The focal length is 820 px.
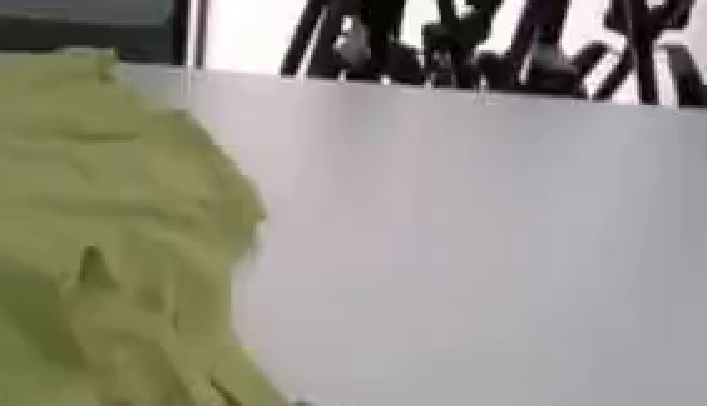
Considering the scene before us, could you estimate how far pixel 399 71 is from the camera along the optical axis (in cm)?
112.2

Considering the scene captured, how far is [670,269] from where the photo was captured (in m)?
0.373

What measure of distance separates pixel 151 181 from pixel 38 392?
0.144m

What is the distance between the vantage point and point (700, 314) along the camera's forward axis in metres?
0.344

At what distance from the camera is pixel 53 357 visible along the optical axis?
235mm

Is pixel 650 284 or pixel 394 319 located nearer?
pixel 394 319

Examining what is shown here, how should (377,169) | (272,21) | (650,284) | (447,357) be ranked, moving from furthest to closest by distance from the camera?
(272,21)
(377,169)
(650,284)
(447,357)

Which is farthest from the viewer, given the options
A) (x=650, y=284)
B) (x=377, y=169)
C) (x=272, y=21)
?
(x=272, y=21)

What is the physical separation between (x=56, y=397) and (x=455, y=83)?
1021 mm

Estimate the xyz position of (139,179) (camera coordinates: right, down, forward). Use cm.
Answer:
(-9.5, -1.1, 35.3)

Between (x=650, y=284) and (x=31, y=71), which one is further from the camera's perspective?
(x=31, y=71)

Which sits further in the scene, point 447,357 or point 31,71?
point 31,71

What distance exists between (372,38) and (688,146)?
1.871 feet

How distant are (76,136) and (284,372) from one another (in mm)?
190

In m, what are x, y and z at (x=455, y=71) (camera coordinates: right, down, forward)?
(0.133, -0.180, 1.188)

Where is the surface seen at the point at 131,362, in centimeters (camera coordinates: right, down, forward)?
(-6.7, 4.8, 23.8)

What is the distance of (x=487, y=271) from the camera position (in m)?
0.347

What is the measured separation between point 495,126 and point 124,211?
0.828 ft

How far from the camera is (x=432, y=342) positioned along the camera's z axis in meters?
0.297

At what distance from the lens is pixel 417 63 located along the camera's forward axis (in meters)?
1.137

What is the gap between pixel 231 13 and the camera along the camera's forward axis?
1.380 metres

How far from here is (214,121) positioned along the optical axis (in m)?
0.446

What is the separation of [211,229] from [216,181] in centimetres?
3.9
